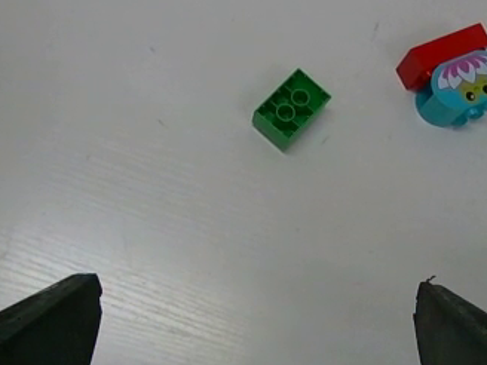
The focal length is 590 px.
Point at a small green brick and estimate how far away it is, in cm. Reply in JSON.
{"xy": [294, 110], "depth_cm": 39.6}
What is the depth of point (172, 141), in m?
0.406
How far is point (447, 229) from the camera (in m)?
0.422
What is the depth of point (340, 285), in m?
0.401
